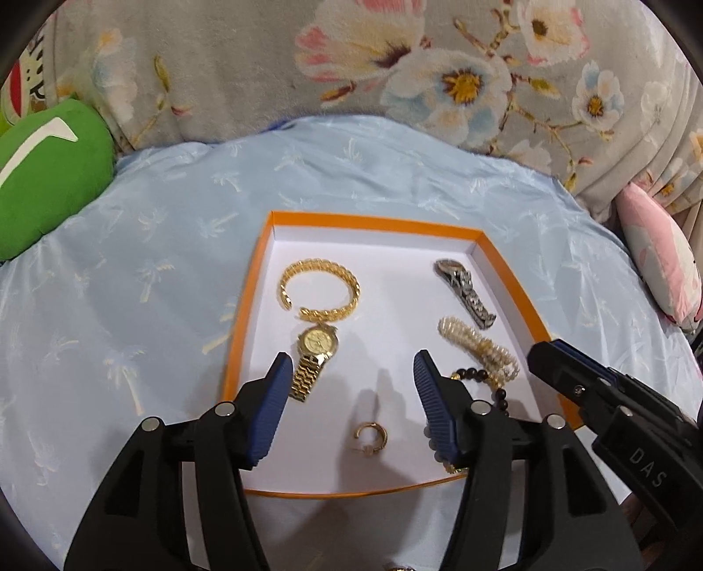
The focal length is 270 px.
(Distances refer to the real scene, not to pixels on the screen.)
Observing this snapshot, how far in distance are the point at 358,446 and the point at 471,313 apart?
138 millimetres

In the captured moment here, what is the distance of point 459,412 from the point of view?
0.074 meters

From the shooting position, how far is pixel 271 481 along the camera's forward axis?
104 mm

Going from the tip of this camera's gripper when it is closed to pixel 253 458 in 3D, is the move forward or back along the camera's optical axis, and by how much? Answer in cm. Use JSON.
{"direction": "back", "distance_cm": 6.7}

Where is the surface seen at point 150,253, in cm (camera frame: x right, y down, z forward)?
(-18.8, -2.9, 20.1)

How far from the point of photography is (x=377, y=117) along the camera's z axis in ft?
1.223

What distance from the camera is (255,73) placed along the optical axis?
0.291 meters

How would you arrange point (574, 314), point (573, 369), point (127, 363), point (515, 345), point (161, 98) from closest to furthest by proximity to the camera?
point (573, 369) < point (127, 363) < point (515, 345) < point (574, 314) < point (161, 98)

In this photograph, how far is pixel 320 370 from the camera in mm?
153

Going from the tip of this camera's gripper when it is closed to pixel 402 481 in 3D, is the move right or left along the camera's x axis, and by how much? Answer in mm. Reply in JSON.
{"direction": "right", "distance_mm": 27}

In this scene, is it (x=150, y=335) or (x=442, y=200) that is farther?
(x=442, y=200)

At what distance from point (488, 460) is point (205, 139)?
1.663ft

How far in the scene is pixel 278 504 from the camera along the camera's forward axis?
3.76 inches

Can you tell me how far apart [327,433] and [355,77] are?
431 mm

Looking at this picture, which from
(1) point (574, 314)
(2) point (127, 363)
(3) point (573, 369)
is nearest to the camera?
(3) point (573, 369)

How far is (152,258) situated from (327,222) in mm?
167

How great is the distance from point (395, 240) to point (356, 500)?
211 millimetres

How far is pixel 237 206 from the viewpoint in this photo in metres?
0.265

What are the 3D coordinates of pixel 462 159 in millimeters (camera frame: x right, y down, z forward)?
(177, -200, 371)

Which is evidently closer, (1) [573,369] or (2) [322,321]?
(1) [573,369]

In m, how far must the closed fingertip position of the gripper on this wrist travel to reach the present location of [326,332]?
0.034

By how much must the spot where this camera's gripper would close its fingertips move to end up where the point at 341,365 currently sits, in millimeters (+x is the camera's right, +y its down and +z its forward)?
(-6, 15, 30)

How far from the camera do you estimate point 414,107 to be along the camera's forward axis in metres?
0.358

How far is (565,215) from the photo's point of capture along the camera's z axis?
41.6 centimetres

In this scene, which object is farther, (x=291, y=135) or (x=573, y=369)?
(x=291, y=135)

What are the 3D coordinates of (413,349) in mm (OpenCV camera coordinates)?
(42, 43, 176)

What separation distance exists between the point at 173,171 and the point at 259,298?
264mm
